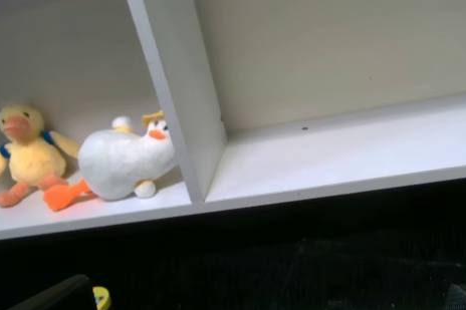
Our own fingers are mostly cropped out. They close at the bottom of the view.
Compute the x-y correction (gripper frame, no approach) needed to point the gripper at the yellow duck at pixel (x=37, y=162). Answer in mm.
left by 288 millimeters, down by 103 millimeters
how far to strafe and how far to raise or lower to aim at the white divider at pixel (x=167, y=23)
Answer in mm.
left by 81 millimeters, up by 64 millimeters
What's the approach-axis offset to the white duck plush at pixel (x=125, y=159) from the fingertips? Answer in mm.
239 millimeters
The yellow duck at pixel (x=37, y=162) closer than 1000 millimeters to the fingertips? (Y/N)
Y
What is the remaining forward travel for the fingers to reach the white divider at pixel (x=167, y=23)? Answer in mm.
259 millimeters
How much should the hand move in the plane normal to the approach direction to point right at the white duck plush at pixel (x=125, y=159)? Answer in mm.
left by 136 millimeters, down by 62 millimeters
